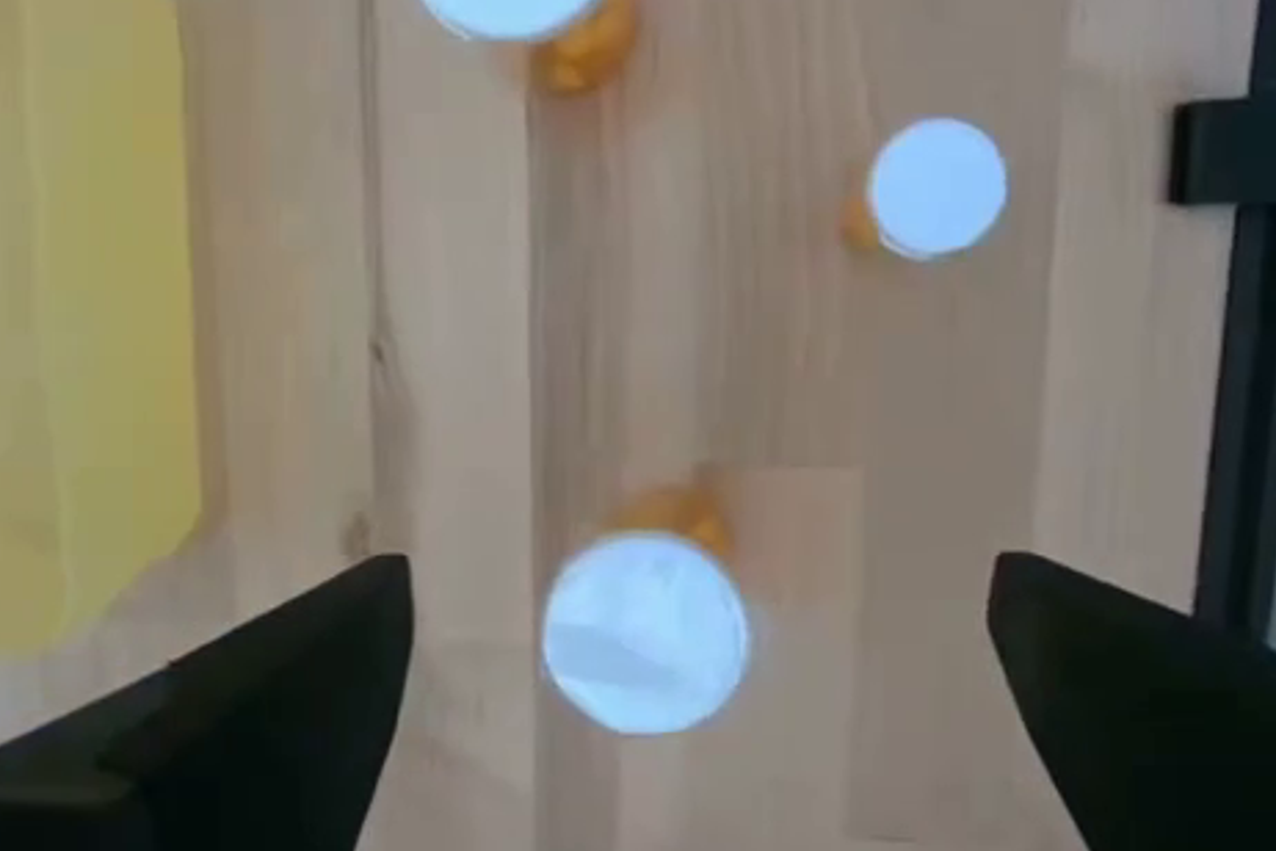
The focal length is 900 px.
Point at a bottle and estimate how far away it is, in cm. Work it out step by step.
Position in the image: (644, 631)
Edges: (542, 637), (741, 594)
Size in the image = √((741 − 542)² + (637 − 594)²) = 204 px
True size ≈ 4.5 cm
Depth = focal length × true size ÷ size in the image = 900 × 4.5 ÷ 204 = 19.9 cm
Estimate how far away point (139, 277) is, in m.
0.240
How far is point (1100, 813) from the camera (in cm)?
8.7
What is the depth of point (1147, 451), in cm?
23.9
